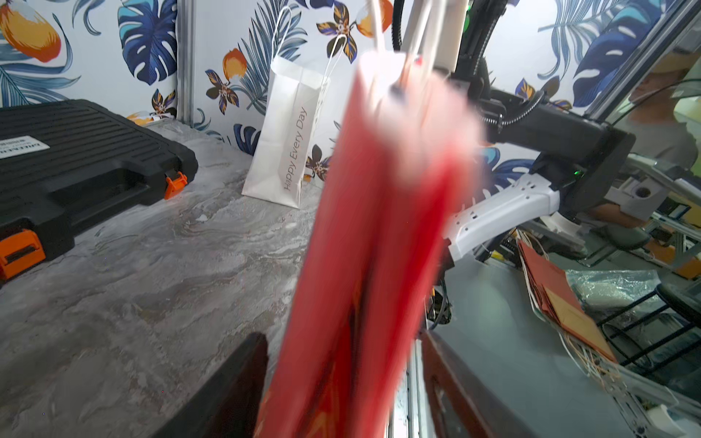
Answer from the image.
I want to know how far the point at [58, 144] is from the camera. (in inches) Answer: 15.5 inches
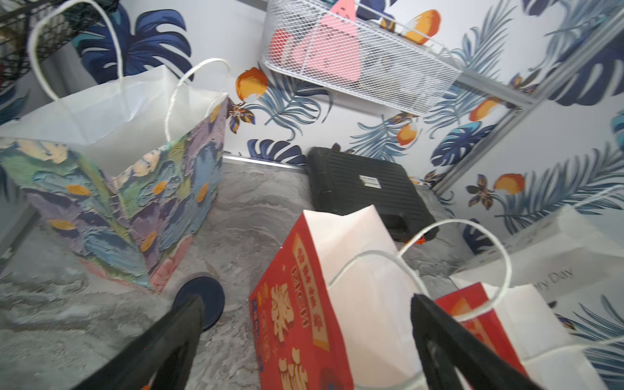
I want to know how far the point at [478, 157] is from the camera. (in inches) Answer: 32.2 inches
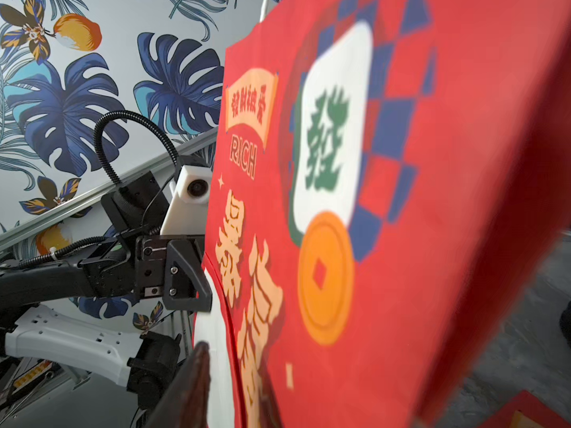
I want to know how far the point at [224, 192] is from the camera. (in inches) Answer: 7.2 inches
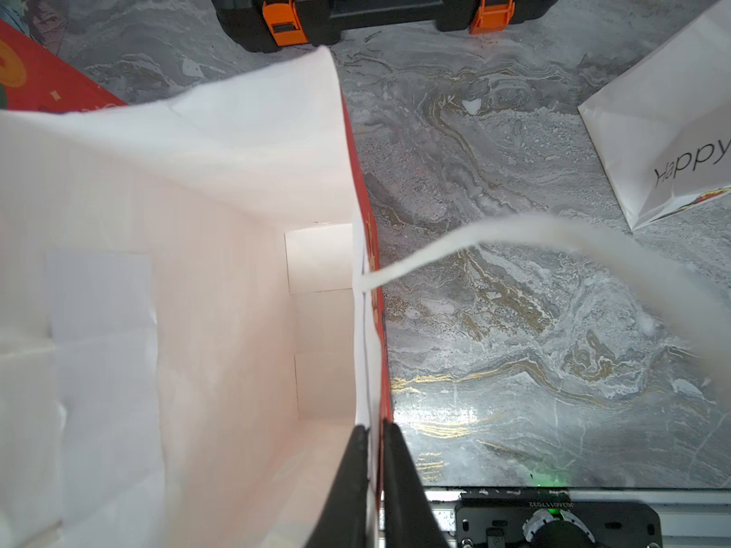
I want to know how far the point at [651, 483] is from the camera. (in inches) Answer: 12.1 inches
